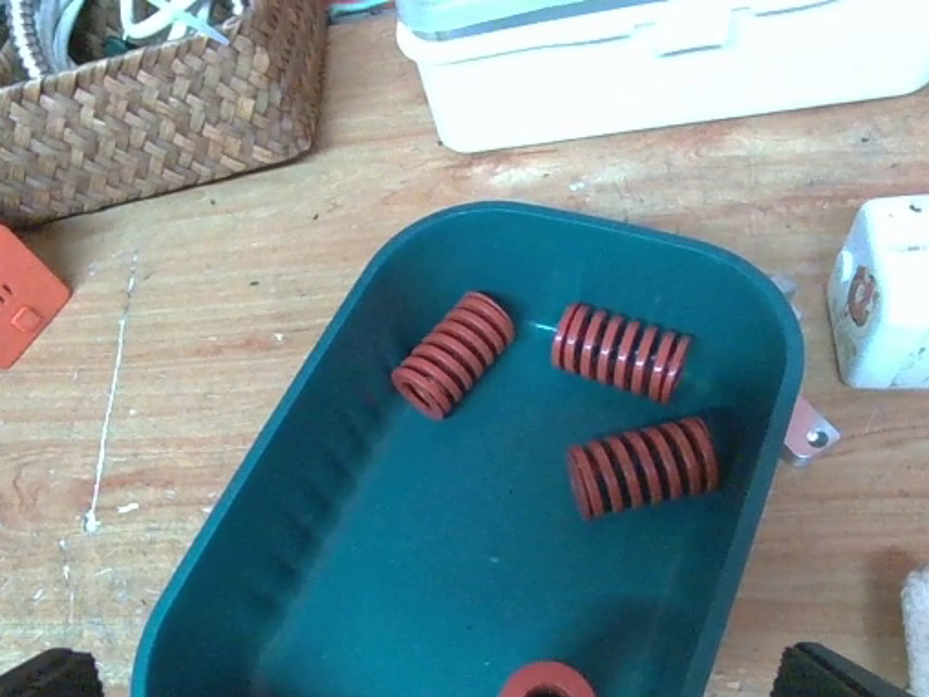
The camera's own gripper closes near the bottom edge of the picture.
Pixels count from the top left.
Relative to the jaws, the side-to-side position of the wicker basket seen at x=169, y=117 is 0.146 meters left.
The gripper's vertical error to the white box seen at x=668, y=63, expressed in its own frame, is 0.080 meters up.
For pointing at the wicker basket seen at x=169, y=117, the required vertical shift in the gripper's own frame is up.
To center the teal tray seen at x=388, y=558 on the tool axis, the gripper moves 0.021 meters left and 0.103 meters down.
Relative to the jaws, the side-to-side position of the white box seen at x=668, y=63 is 0.107 meters right.
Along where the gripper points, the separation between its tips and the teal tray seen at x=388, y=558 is 0.166 meters.
